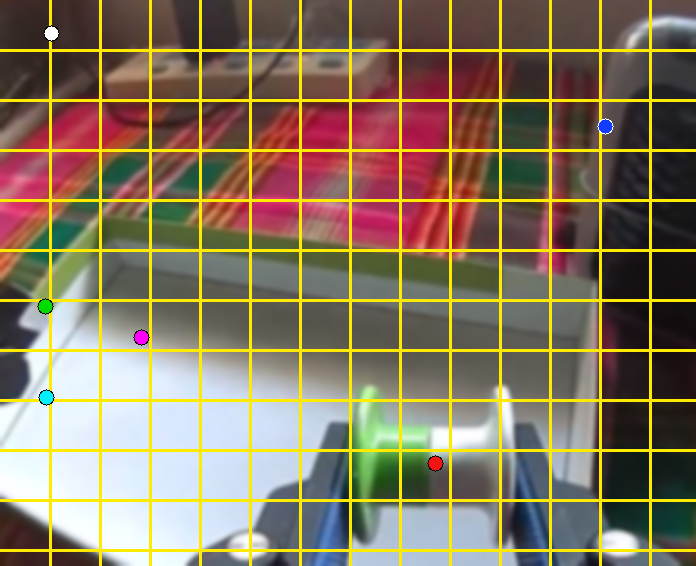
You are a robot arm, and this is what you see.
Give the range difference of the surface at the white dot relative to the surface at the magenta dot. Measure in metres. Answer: 0.272 m
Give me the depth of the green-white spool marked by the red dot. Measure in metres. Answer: 0.099 m
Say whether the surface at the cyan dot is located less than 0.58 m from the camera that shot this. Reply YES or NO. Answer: YES
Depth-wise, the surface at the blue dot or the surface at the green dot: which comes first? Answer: the surface at the blue dot
